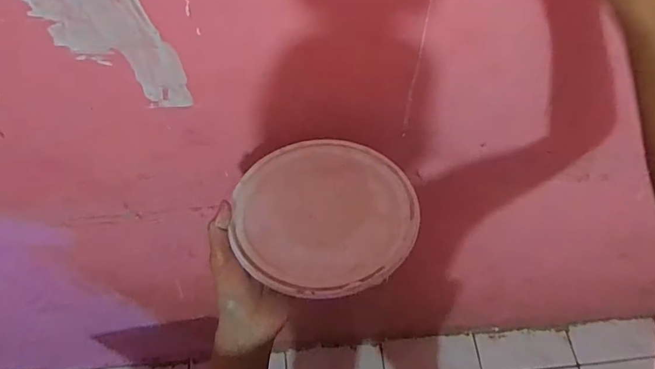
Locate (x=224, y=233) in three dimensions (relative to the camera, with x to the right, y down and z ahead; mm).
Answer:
(-95, 46, 433)

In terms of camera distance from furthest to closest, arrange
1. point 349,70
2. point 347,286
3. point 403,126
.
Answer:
point 403,126 → point 349,70 → point 347,286

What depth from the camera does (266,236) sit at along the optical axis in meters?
0.440

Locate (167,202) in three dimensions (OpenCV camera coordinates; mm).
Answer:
(-242, 27, 711)

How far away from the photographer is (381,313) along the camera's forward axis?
1.464 m

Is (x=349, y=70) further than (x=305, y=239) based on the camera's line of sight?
Yes

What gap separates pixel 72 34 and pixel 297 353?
1267 mm

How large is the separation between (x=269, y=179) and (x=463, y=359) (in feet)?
4.062

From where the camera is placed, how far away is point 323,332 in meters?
1.477

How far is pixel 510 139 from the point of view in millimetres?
630

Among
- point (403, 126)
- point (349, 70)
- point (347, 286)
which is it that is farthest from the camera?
point (403, 126)

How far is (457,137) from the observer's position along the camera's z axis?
2.021ft

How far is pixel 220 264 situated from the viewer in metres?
0.420

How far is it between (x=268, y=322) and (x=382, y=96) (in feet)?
0.917

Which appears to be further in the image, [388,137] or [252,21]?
[388,137]

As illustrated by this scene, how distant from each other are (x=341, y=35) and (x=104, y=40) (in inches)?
8.76

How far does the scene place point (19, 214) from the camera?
26.88 inches

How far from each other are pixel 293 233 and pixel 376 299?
1092 mm

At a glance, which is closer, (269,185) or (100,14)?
(100,14)

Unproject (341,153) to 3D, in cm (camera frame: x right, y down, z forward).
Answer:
(1.6, -3.4, 50.5)

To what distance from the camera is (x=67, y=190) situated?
2.179 feet

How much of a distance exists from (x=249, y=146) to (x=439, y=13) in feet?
0.939

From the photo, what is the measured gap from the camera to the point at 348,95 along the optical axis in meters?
0.542
